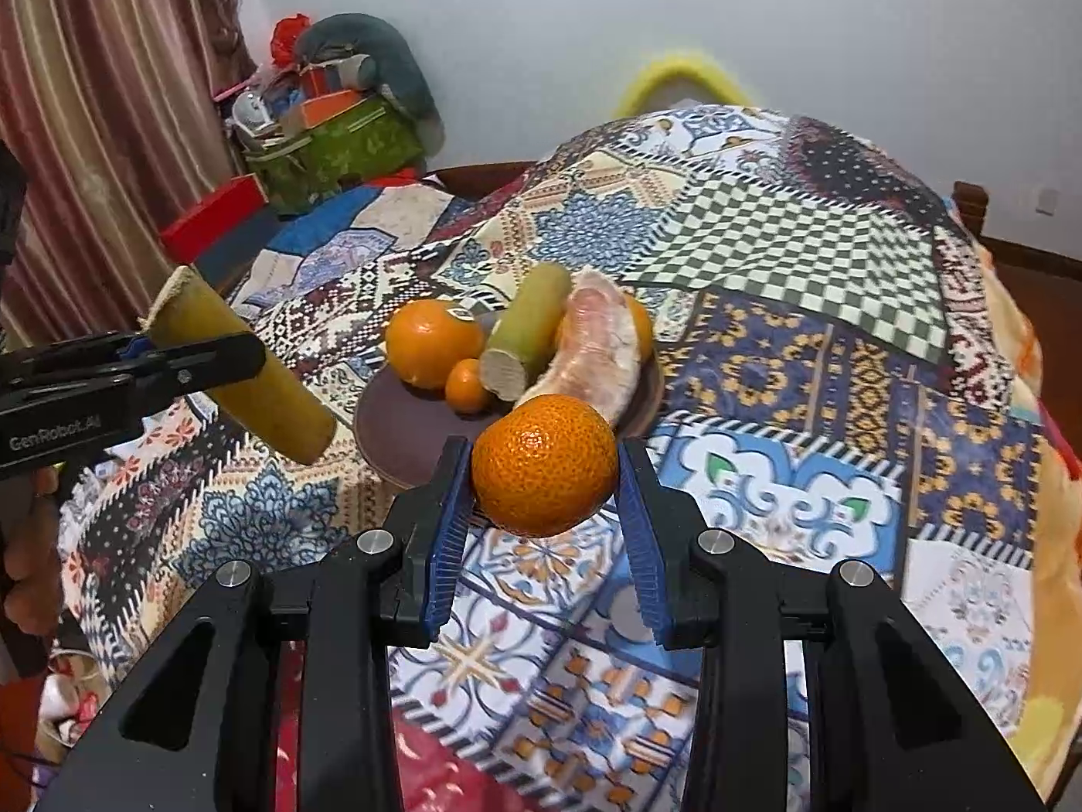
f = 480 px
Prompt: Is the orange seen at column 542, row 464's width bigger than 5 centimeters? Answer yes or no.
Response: No

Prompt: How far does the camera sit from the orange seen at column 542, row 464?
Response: 10.1 centimeters

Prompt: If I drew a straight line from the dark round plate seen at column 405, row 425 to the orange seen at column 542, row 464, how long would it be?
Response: 21.2 centimeters

